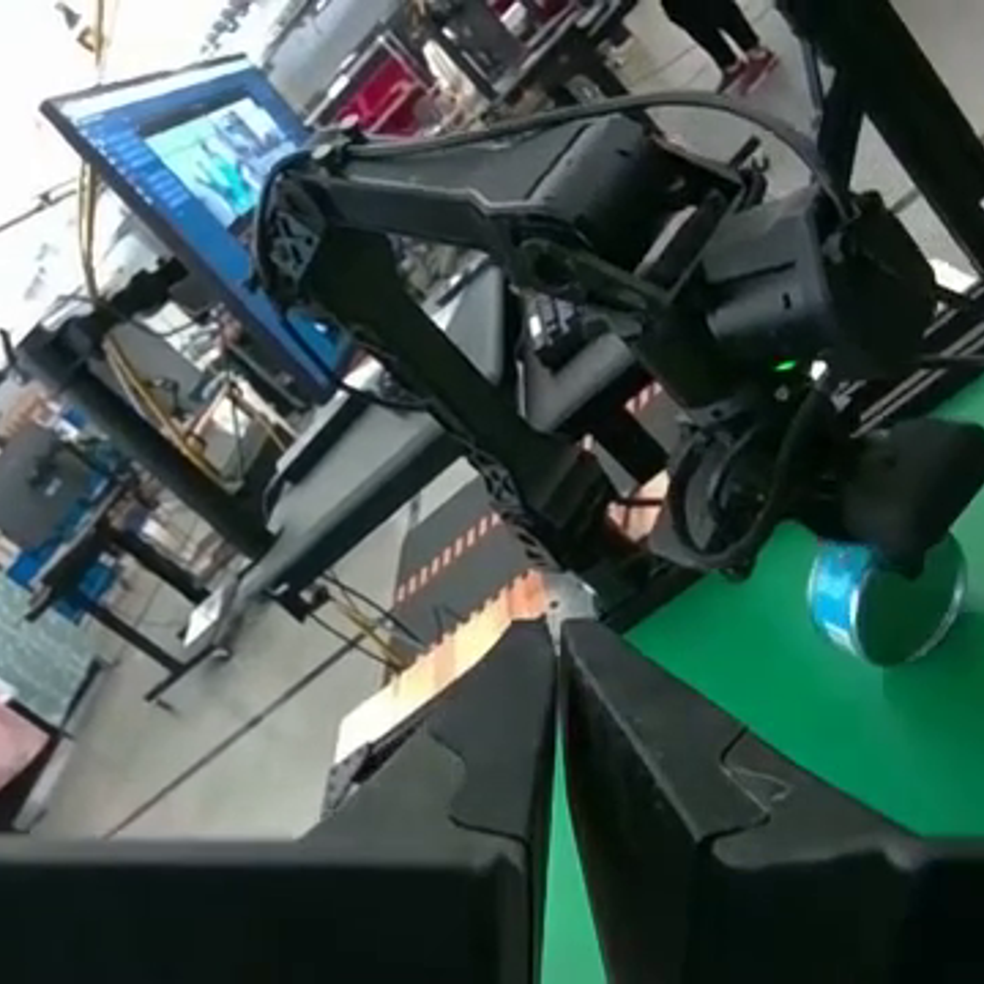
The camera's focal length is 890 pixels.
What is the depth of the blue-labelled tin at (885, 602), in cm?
46.0
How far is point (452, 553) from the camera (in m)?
3.311
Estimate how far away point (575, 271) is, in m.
0.374
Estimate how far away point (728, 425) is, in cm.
40.6
